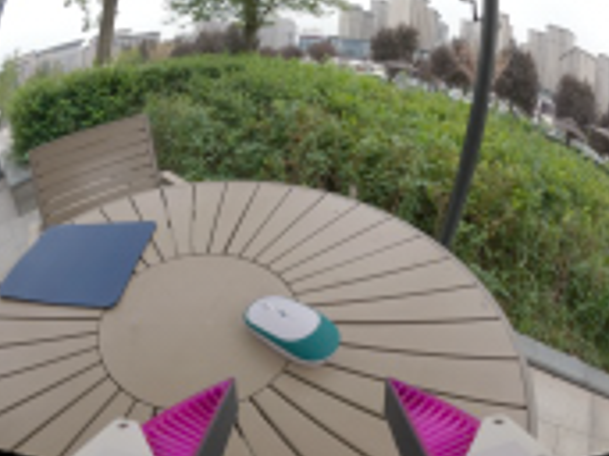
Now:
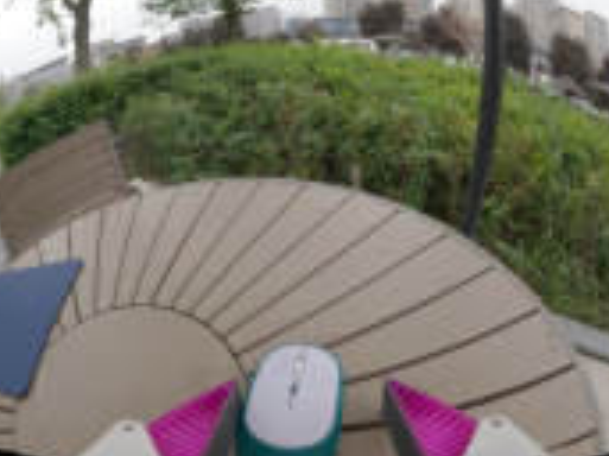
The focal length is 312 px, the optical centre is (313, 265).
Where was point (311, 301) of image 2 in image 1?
[331, 261]
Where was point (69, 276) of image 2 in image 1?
[147, 231]
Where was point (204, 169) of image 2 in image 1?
[213, 172]
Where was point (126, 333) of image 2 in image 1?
[207, 269]
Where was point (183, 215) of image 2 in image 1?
[236, 203]
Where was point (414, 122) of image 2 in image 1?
[411, 154]
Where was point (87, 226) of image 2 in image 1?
[149, 199]
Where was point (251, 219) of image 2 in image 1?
[287, 211]
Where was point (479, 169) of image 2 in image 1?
[456, 198]
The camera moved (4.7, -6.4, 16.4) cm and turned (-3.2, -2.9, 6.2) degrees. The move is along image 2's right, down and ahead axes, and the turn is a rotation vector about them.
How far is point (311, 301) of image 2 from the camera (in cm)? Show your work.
Same point in image 1: (331, 261)
Lens distortion: small
Without the rotation = (331, 261) rotated by (3.2, 2.9, -6.2) degrees = (345, 241)
Parallax in y = 241 − 301 = -60 px
Pixels from centre = 241 − 265 = -24 px
Depth = (focal length × move down − pixels from centre × move ahead) ÷ parallax = (312 × (-6.4) − (-24) × 16.4) ÷ (-60) = (-1996.8 − (-393.6)) ÷ (-60) = -1603.2 ÷ (-60) = 26.7 cm
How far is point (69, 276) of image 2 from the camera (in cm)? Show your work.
Same point in image 1: (147, 231)
Lens distortion: too large to triangulate
Depth by eye ≈ 28.9 cm
